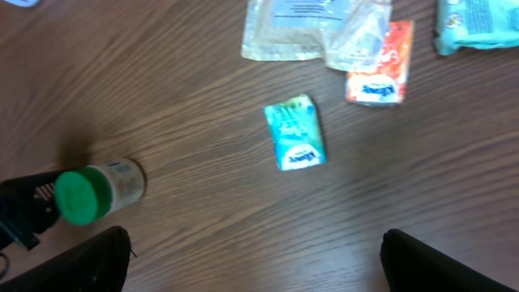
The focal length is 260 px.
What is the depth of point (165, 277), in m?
0.40
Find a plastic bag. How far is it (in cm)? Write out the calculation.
Pixel: (298, 31)
Edges: (244, 35), (383, 35)
Size in the image = 383 − 244 = 139 px
Actual size ≈ 14.6 cm
Depth = focal length × actual size / size in the image = 260 × 14.6 / 139 = 27.3 cm
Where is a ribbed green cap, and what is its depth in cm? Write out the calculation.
Pixel: (83, 190)
Edges: (57, 203), (110, 189)
Size in the image = √((110 − 57)² + (203 − 189)²) = 55 px
Actual size ≈ 6.6 cm
Depth = focal length × actual size / size in the image = 260 × 6.6 / 55 = 31.2 cm
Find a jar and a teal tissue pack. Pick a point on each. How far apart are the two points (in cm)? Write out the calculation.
Jar: at (101, 187), depth ≈ 31.3 cm
Teal tissue pack: at (293, 118), depth ≈ 26.7 cm
Gap across the image ≈ 23.6 cm
Depth gap = 31.3 − 26.7 = 4.6 cm
Total distance = √(gap across the image² + depth gap²) = √(23.6² + 4.6²) = 24.0 cm
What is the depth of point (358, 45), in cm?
24.4
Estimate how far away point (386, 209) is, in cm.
28.5
